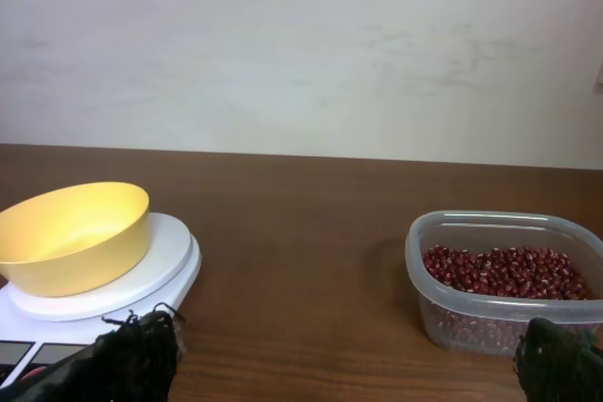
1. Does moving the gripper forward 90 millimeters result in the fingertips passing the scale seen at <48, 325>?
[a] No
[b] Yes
[a] No
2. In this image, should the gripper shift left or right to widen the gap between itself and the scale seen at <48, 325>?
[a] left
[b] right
[b] right
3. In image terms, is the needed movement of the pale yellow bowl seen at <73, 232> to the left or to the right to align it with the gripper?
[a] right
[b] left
[a] right
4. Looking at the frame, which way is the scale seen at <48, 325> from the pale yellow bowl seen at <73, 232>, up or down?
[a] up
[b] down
[b] down
